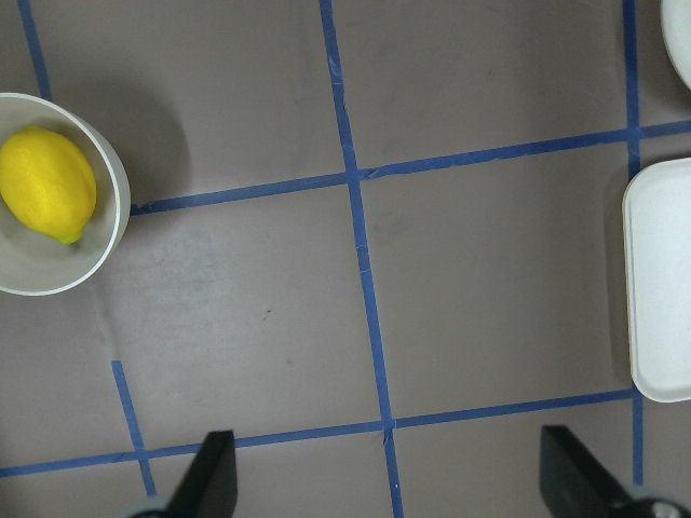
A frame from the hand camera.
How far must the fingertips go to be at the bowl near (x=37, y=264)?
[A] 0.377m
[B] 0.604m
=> [A]
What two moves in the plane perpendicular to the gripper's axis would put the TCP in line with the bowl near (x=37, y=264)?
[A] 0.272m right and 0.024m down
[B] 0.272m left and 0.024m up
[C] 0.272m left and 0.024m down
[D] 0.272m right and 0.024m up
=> [B]
